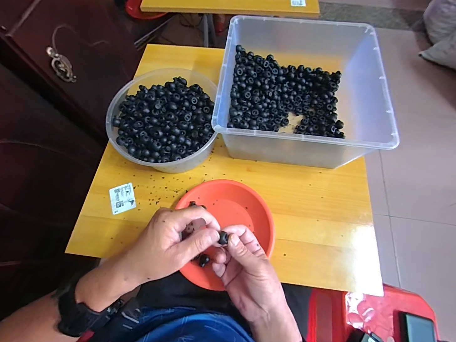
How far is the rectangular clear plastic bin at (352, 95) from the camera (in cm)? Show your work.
Opposite edges: (211, 120), (396, 120)
Real size ~ 40.2 cm
Size in the image = 396 - 211 = 185 px
Focal length ~ 210 px
Depth = focal length * real size / size in the image = 210 * 40.2 / 185 = 45.6 cm
